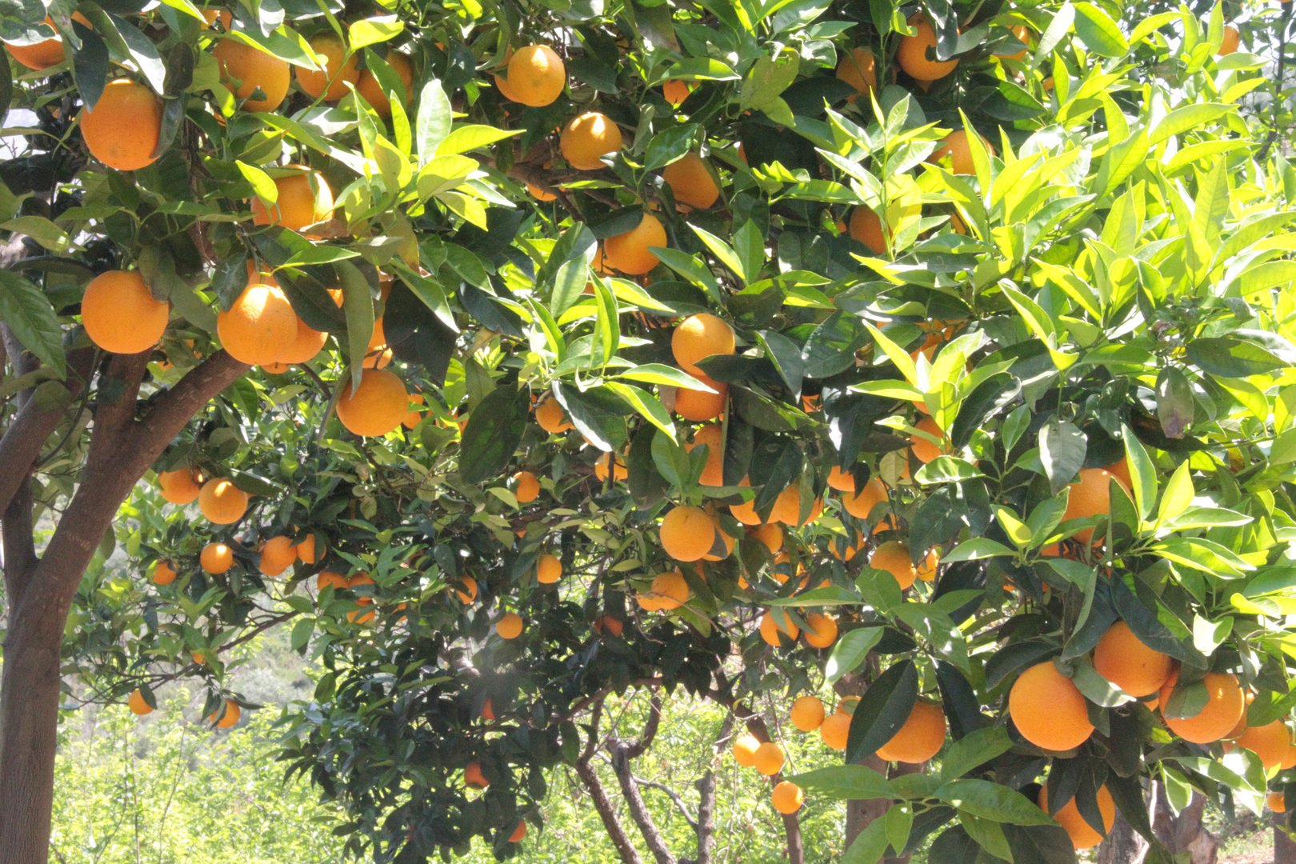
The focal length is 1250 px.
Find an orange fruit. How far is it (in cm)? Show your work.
Pixel: (123, 126)
Edges: (117, 169), (131, 81)
Span in the image = √((131 - 117)² + (169 - 81)²) = 89 px
True span ≈ 8.0 cm
Depth = focal length × true span / span in the image = 1250 × 8.0 / 89 = 112.4 cm
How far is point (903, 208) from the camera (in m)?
1.304
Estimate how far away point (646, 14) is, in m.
1.457
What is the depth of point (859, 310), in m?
1.239
